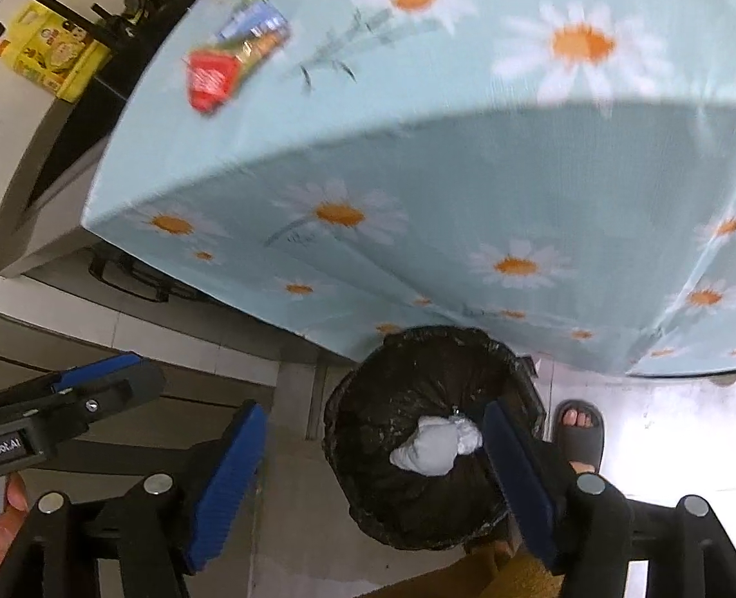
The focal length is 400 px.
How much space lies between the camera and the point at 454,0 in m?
0.117

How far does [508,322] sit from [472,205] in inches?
7.26

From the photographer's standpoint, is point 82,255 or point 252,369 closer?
point 82,255

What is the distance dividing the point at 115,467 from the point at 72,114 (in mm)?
709

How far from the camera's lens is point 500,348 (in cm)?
38.7

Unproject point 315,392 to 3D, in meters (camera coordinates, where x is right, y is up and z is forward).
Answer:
(-0.150, -0.265, 1.093)

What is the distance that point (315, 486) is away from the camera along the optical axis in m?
1.013

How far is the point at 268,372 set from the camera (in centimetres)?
112.1

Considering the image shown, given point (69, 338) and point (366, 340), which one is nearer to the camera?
point (366, 340)

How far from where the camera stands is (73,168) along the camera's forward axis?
11.55 inches

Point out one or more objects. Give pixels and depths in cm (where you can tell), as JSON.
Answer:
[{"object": "red snack wrapper", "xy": [212, 76], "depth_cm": 15.3}, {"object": "yellow box", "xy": [53, 52]}, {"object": "daisy tablecloth", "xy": [505, 170], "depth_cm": 12.5}, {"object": "wads", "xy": [431, 448], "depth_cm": 46.9}]

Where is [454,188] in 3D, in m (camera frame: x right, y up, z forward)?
(0.032, 0.041, 0.142)

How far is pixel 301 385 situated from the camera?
111.7cm

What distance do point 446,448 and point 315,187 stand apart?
1.334ft

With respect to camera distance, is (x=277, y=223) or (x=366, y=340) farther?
(x=366, y=340)

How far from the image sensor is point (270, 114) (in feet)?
0.462

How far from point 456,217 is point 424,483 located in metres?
0.430

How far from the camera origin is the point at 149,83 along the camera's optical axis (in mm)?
246
